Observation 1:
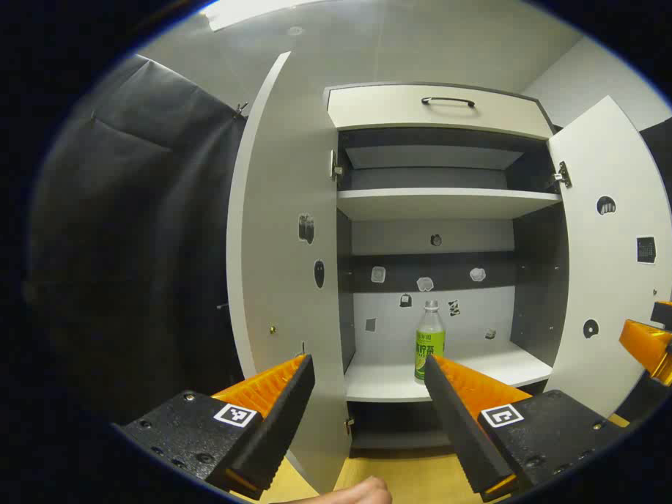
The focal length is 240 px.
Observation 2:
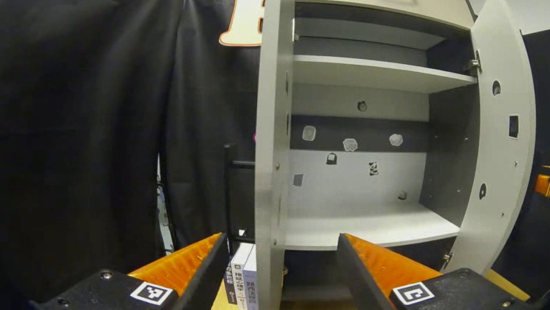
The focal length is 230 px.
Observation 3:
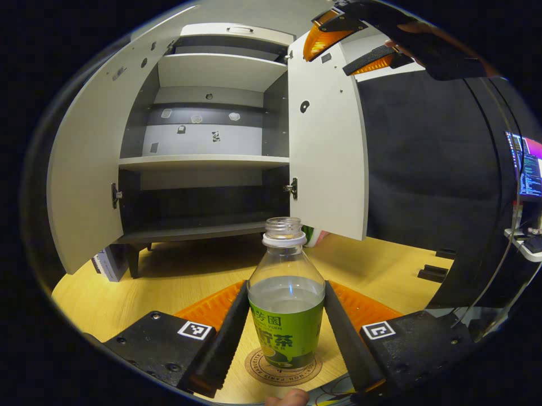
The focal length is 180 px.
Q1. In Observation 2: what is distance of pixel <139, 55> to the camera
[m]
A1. That's 0.543 m.

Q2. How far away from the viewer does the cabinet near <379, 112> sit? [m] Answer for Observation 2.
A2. I'd estimate 0.664 m.

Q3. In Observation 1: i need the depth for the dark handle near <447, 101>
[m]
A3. About 0.349 m.

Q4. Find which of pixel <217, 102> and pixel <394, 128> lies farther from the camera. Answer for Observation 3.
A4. The more distant is pixel <394, 128>.

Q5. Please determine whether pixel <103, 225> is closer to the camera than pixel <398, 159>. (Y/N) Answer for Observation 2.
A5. Y.

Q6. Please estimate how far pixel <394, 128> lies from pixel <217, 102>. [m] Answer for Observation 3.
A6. I get 1.078 m.

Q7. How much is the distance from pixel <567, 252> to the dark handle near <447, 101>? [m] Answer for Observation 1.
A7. Looks like 0.436 m.

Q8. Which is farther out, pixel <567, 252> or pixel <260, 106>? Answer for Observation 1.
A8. Pixel <567, 252> is further away.

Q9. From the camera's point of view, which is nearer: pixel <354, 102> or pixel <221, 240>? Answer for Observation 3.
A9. Pixel <354, 102>.

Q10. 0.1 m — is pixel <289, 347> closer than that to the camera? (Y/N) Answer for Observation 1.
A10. N.

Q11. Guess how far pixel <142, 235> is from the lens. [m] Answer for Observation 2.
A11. Somewhere near 0.656 m.

